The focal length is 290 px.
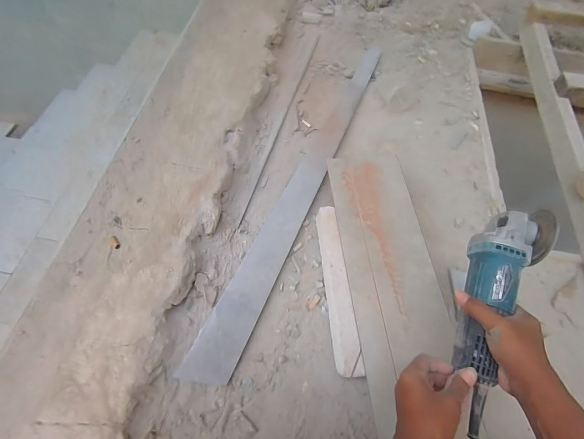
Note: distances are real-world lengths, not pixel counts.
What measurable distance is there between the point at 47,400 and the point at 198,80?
75.4 cm

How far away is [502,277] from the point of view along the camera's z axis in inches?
15.09

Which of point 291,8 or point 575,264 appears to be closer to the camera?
point 575,264

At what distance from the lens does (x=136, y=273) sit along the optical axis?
54.2 cm

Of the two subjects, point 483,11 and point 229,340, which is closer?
point 229,340

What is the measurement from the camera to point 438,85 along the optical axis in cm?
97.0

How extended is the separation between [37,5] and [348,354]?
1.604 meters

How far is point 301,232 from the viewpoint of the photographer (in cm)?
68.0

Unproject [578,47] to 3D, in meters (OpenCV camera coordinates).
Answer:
(1.104, -0.664, 1.102)

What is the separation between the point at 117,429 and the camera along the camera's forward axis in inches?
17.25

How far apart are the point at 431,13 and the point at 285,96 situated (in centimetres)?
74.9

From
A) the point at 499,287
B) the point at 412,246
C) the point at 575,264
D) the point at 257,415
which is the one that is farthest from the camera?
the point at 575,264

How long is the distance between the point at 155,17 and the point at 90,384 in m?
1.218

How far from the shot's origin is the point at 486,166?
2.628 ft

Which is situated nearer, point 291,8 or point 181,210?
point 181,210

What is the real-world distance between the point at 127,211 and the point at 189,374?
1.136ft

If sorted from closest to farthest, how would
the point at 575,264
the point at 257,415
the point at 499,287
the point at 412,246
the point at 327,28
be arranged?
the point at 499,287
the point at 257,415
the point at 412,246
the point at 575,264
the point at 327,28

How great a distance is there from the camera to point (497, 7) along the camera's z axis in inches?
44.53

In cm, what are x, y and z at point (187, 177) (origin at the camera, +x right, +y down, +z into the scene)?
(-23.5, -9.4, 64.4)

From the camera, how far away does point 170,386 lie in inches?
19.82

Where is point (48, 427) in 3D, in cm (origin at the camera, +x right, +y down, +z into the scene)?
(-37.2, 31.7, 43.6)

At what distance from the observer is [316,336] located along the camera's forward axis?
581mm

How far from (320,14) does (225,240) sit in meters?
0.964
